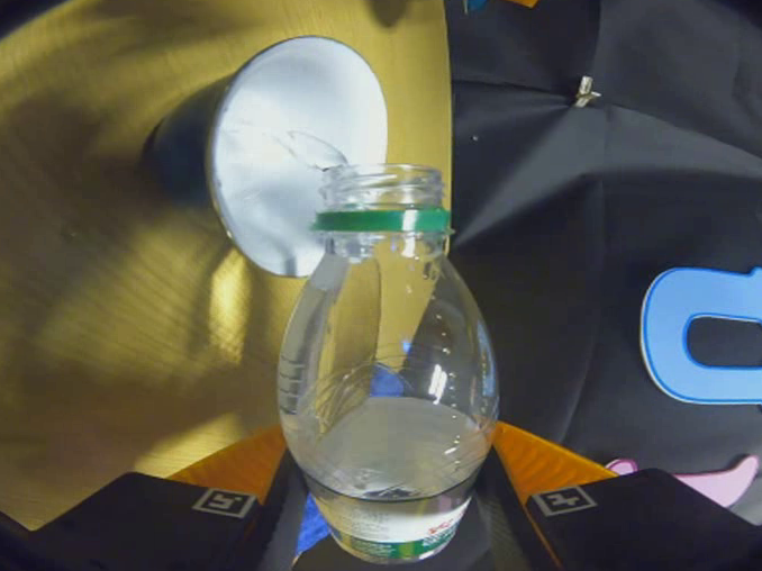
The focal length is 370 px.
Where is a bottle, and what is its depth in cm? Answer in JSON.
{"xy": [384, 362], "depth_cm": 8.7}
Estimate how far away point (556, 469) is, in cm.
9.2
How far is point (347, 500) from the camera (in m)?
0.10
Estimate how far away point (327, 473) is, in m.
0.09
